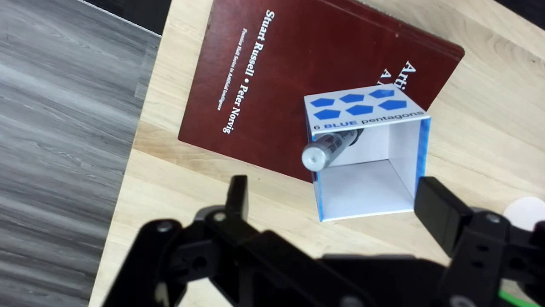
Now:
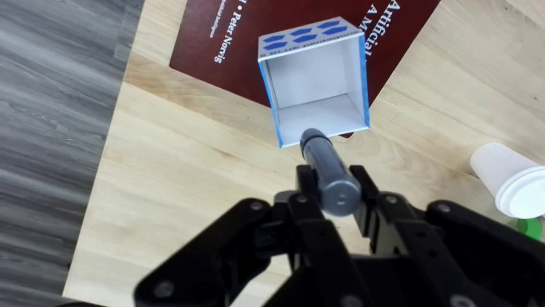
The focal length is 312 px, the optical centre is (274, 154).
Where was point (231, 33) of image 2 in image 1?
[239, 105]
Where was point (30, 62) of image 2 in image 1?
[57, 104]
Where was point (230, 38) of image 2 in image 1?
[238, 109]
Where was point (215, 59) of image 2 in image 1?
[224, 129]
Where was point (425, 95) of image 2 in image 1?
[448, 151]
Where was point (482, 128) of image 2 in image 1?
[515, 183]
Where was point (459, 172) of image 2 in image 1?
hidden
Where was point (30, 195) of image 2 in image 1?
[55, 230]
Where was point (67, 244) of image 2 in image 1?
[89, 278]
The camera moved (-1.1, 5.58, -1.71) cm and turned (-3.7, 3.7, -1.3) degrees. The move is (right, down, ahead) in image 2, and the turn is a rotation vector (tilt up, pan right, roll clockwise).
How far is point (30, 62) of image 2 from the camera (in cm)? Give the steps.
Match in image 1: (57, 104)
Lens distortion: small
With the camera's turn undone = (57, 104) rotated by (3.7, -3.7, 1.3) degrees = (24, 75)
Parallax in y = 75 - 62 = 13 px
Pixels from centre = 75 - 154 = -79 px
Depth = (focal length * move down - pixels from centre * move ahead) / parallax = (312 * 5.58 - (-79) * (-1.71)) / 13 = (1740.96 - 135.09) / 13 = 1605.87 / 13 = 123.5 cm
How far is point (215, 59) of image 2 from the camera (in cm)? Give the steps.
Match in image 1: (224, 129)
Lens distortion: small
With the camera's turn undone = (224, 129) rotated by (3.7, -3.7, 1.3) degrees = (203, 107)
Parallax in y = 107 - 59 = 48 px
Pixels from centre = 107 - 154 = -47 px
Depth = (focal length * move down - pixels from centre * move ahead) / parallax = (312 * 5.58 - (-47) * (-1.71)) / 48 = (1740.96 - 80.37) / 48 = 1660.59 / 48 = 34.6 cm
